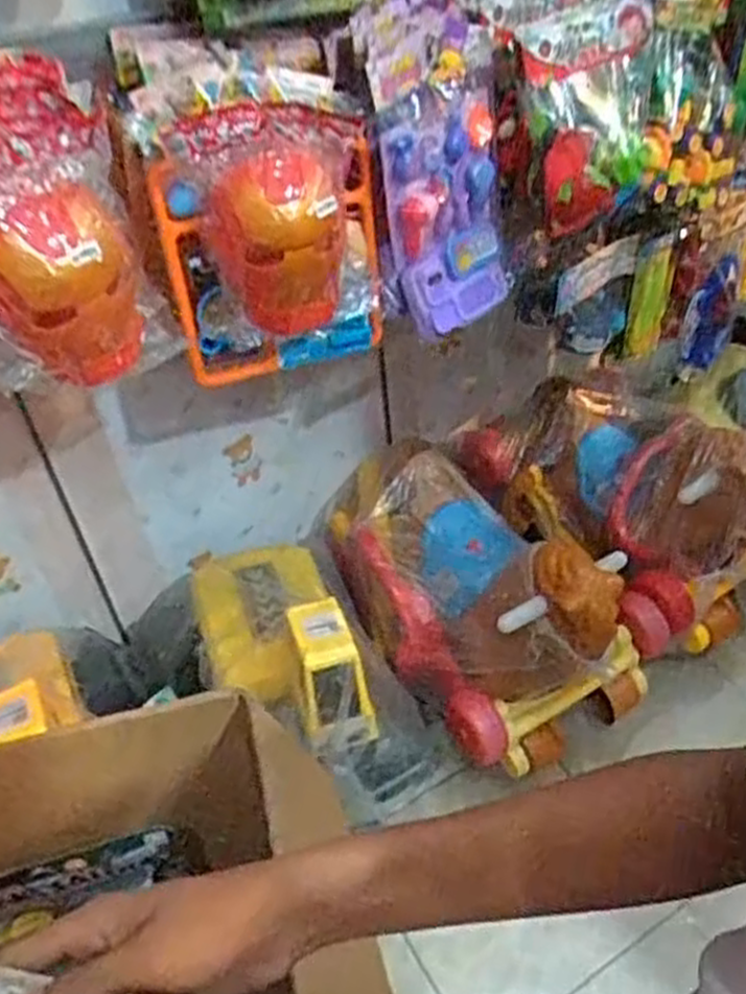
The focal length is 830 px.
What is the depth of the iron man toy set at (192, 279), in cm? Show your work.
Opposite edges: (320, 112), (378, 346)
Physical size ≈ 29.5 cm
Size in the image = √((378 − 320)² + (346 − 112)²) = 241 px
Depth = focal length × physical size ÷ size in the image = 830 × 29.5 ÷ 241 = 101.6 cm
